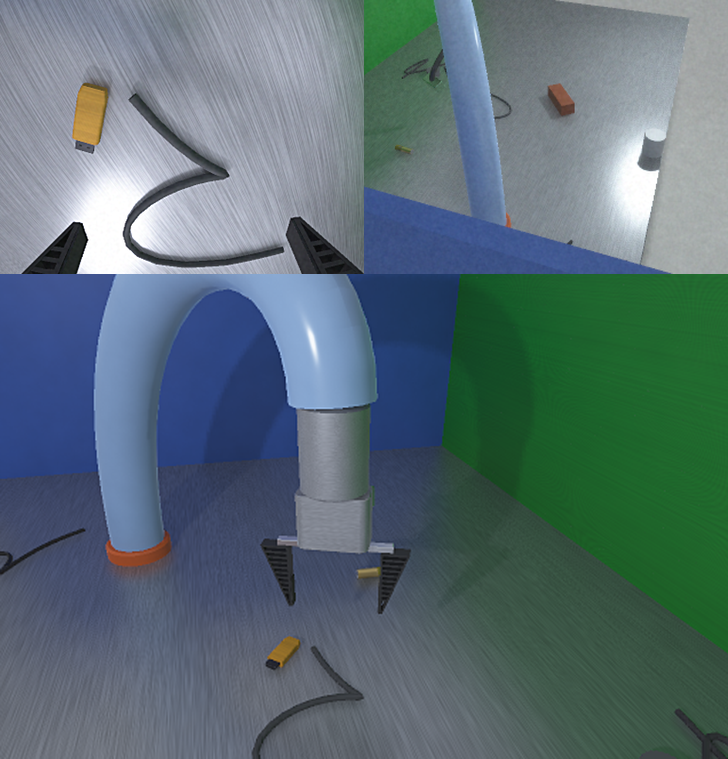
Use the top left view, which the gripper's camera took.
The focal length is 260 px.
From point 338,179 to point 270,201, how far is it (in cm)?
6.8

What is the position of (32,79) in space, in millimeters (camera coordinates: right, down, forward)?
(-107, -39, 159)

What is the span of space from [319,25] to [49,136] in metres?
0.211

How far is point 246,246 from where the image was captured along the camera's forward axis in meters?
0.237

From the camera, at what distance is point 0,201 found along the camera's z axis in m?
0.210

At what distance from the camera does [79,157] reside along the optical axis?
7.36 inches

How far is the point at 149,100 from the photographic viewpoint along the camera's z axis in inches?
6.63

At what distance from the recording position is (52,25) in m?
0.143

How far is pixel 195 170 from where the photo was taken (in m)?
0.194

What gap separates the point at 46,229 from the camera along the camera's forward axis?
0.735 ft

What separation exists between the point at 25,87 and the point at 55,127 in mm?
37

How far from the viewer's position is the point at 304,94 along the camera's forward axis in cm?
16.8

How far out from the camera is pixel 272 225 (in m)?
0.224

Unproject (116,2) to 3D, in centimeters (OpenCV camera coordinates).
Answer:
(-4.1, -8.2, 13.9)

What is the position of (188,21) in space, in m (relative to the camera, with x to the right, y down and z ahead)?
(0.004, -0.070, 0.146)
